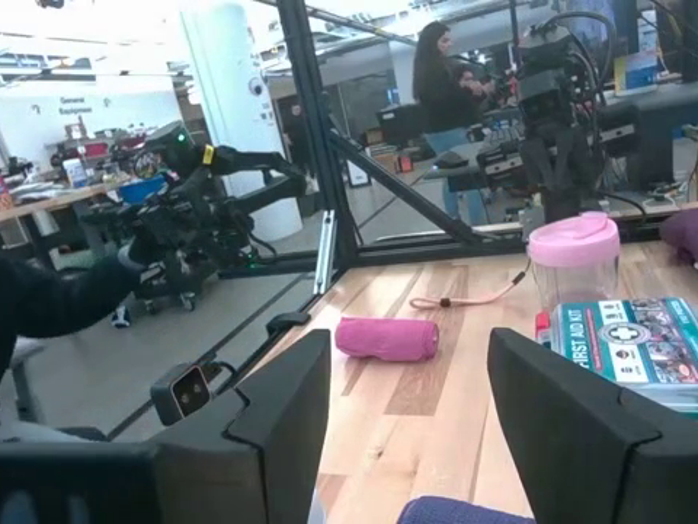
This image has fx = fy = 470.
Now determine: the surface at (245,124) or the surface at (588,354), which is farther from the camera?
The surface at (245,124) is farther.
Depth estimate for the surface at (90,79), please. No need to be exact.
Its depth is about 4705 mm.
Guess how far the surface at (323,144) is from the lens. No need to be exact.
About 800 mm.
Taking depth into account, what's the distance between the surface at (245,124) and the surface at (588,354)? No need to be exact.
It's about 4123 mm.
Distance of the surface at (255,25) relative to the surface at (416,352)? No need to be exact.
About 4244 mm.
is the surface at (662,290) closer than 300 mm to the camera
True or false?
False.
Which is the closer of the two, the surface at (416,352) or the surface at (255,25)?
The surface at (416,352), by the look of it.
